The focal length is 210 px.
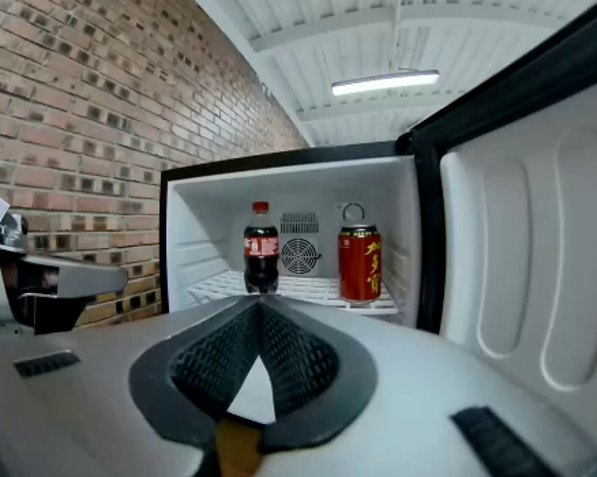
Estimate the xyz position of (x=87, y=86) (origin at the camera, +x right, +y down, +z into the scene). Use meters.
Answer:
(-0.642, -0.443, 0.320)

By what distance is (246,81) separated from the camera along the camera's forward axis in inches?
48.03

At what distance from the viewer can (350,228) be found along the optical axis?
0.308 m

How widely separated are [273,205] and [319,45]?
2034mm

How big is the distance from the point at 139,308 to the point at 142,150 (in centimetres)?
60.2

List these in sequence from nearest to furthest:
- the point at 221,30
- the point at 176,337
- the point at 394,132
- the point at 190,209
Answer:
1. the point at 176,337
2. the point at 190,209
3. the point at 221,30
4. the point at 394,132

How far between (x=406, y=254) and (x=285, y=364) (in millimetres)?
215

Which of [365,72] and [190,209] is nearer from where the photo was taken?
[190,209]

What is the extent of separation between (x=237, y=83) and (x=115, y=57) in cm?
91.7

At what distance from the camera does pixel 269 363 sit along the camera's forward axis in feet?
0.345

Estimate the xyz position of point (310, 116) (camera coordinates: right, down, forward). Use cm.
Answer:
(22.5, -185.1, 281.6)

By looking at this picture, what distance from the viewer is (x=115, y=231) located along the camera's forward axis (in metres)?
0.529

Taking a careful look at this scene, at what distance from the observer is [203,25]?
70.4 cm

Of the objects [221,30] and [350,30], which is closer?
[221,30]

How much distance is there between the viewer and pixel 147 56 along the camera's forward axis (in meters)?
0.480

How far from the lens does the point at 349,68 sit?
1.829 metres

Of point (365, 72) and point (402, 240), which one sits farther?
point (365, 72)

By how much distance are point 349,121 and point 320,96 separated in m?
0.789

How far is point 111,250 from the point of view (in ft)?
1.704

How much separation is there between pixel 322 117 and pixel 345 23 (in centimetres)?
165.3

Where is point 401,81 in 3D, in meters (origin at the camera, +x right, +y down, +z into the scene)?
(1.101, -1.505, 1.620)

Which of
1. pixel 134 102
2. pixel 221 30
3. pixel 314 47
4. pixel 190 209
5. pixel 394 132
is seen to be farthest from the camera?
pixel 394 132

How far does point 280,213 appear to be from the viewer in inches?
18.76
